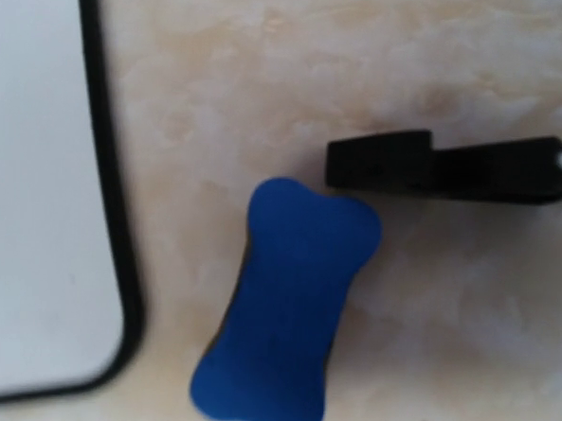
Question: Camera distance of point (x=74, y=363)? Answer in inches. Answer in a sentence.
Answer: It's 6 inches away.

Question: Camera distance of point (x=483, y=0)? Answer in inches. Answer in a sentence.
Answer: It's 6 inches away.

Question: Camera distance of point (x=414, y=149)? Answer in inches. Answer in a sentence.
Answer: It's 5 inches away.

